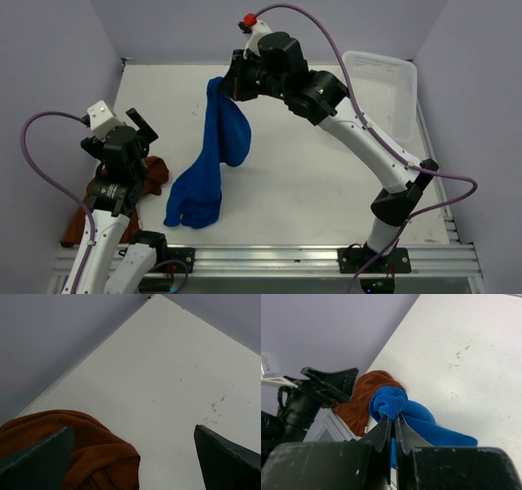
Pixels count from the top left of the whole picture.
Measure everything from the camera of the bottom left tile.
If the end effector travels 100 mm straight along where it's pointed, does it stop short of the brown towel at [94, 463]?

no

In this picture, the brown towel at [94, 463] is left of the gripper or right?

left

